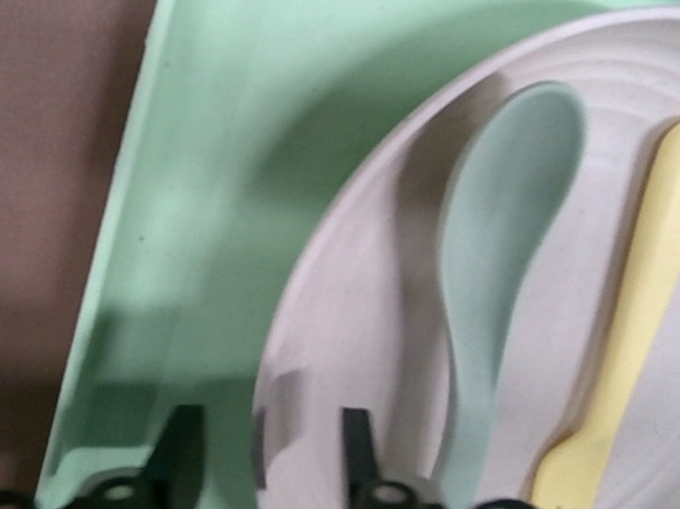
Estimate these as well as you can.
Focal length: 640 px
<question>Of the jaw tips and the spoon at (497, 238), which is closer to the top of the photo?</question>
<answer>The spoon at (497, 238) is nearer the top of the photo than the jaw tips.</answer>
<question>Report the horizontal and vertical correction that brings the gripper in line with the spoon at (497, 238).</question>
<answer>0.054 m to the right and 0.060 m up should do it.</answer>
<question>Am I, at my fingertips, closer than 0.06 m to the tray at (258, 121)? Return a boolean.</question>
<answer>False</answer>
